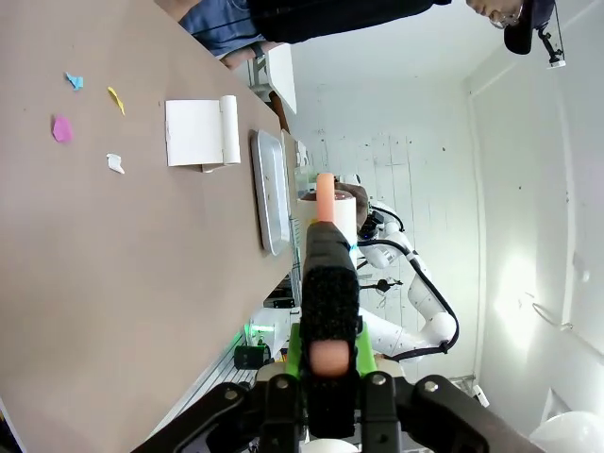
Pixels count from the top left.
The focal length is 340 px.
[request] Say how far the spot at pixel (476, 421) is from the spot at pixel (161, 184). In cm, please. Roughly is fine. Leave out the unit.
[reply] 47
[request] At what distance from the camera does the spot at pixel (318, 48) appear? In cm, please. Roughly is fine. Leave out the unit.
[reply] 306
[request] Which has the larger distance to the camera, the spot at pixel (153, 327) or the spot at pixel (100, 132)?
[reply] spot at pixel (153, 327)
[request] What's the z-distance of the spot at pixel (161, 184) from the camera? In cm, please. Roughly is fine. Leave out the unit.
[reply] 46
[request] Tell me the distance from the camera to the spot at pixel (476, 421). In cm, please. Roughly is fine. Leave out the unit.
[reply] 7
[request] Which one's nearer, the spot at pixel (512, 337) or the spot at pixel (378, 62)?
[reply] spot at pixel (512, 337)
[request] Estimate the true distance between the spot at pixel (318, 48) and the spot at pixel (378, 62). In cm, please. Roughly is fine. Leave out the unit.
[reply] 68
